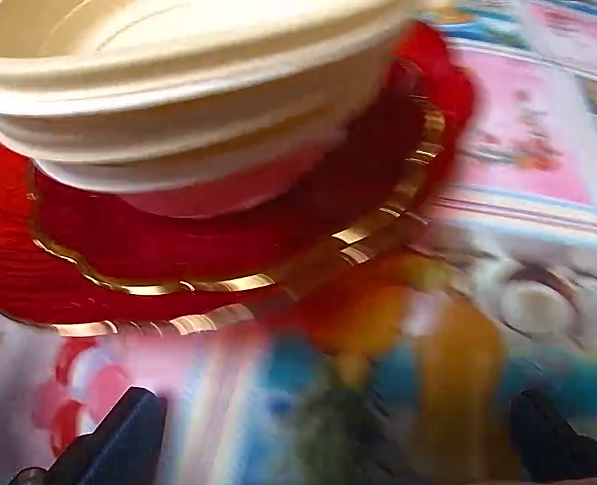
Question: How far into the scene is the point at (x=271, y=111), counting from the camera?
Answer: 0.089 m

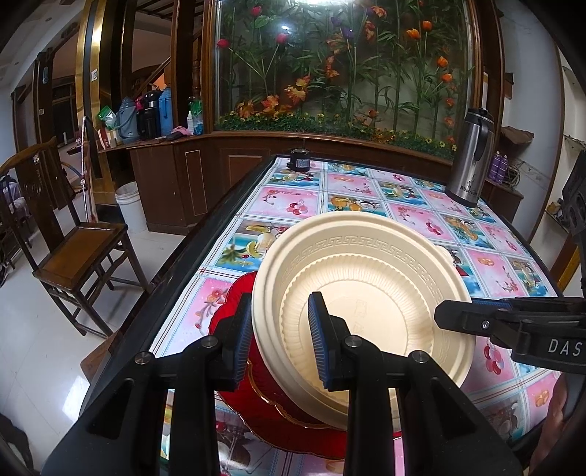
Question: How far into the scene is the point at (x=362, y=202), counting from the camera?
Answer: 0.467 m

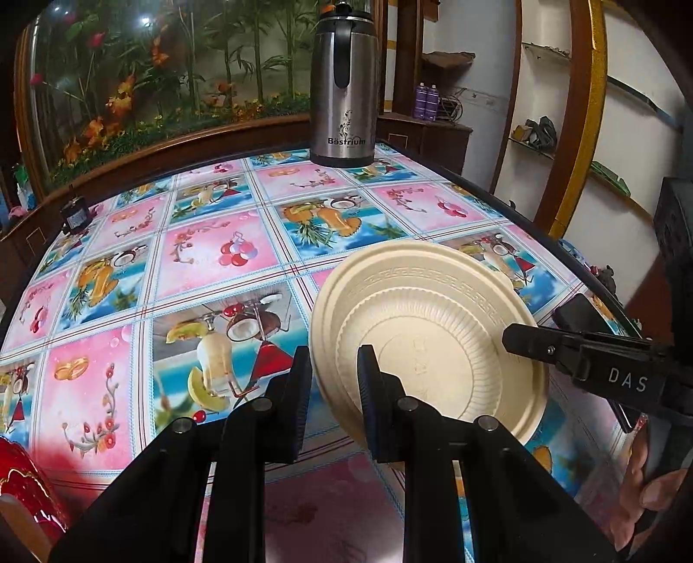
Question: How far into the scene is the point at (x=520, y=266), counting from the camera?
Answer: 0.256 m

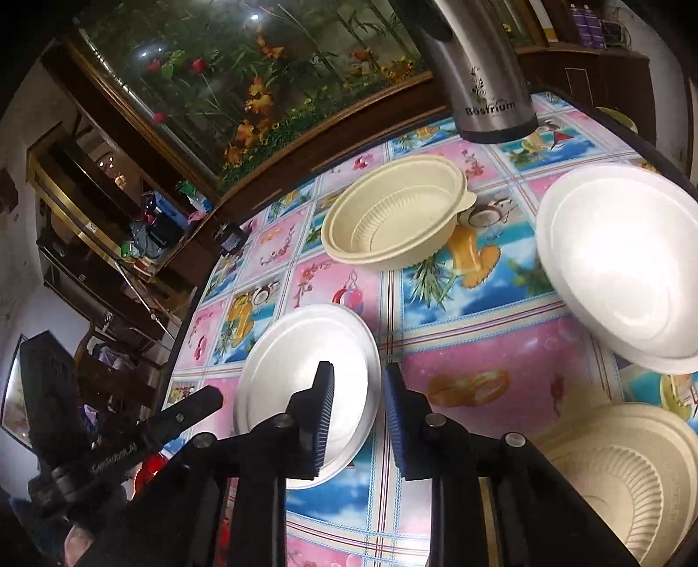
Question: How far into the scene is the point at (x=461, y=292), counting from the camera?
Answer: 0.195 m

